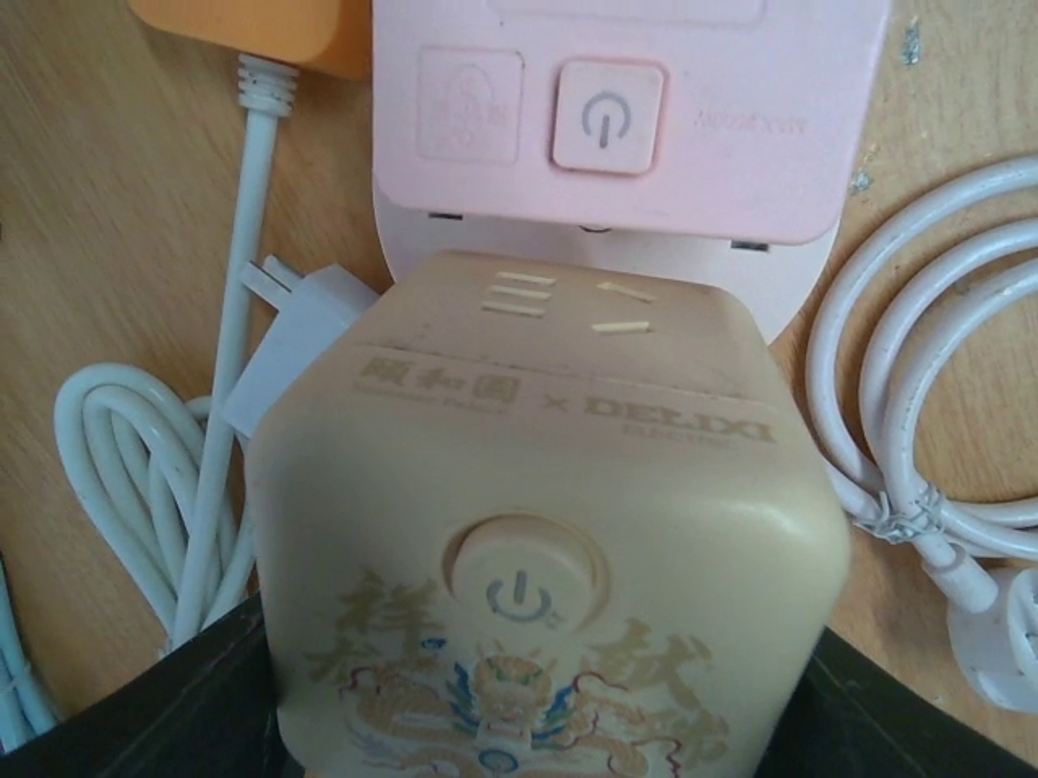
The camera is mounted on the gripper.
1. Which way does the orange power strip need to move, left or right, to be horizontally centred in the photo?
Right
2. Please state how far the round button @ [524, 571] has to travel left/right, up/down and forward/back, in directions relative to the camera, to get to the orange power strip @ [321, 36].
4.0cm left, 8.8cm up and 7.3cm forward
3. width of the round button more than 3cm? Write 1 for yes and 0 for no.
0
